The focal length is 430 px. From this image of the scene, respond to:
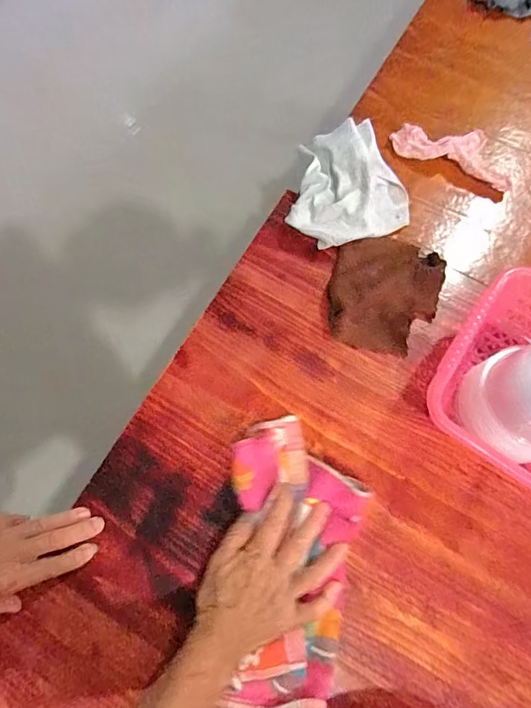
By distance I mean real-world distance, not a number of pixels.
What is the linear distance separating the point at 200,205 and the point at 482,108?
0.95 meters

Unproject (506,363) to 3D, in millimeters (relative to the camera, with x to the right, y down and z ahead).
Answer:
(248, 9, 446)

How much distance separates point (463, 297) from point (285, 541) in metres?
0.37

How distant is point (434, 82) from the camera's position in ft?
2.16

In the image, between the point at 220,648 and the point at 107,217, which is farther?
the point at 107,217

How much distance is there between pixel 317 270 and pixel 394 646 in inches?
16.20

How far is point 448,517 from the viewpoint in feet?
1.50

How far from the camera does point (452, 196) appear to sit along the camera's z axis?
59.3cm

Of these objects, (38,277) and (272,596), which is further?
(38,277)

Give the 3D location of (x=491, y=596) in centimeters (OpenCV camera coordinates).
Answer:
(22.7, 24.4, 43.4)

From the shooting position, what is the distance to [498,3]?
0.71 meters

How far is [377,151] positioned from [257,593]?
0.56 metres

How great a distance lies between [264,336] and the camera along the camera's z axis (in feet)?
1.70

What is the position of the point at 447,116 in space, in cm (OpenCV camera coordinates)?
(27.5, -35.9, 65.4)

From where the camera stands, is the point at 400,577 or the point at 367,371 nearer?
the point at 400,577

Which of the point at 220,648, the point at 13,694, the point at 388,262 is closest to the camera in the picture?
the point at 220,648

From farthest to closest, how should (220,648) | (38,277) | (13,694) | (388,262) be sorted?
(38,277) → (388,262) → (13,694) → (220,648)

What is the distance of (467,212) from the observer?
0.59 metres

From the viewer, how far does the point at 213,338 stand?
511 millimetres

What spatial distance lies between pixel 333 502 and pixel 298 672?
0.15 metres

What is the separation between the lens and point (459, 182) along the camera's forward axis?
0.59 metres

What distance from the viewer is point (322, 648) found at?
15.99 inches

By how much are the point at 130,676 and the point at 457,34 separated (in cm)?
96.3
